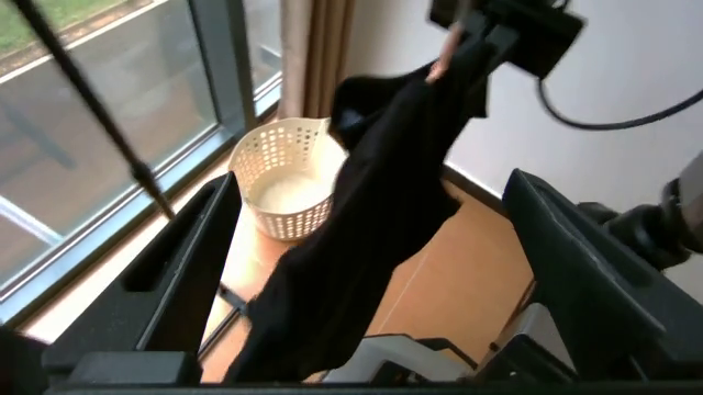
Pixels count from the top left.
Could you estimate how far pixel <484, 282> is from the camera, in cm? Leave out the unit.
138.4

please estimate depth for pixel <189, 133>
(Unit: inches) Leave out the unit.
58.6

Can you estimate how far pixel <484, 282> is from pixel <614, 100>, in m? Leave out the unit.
0.756

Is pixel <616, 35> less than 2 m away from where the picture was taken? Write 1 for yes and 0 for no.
1

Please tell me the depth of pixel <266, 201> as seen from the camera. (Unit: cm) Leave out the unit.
146.1

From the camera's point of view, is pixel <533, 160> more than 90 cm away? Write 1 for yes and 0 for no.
1

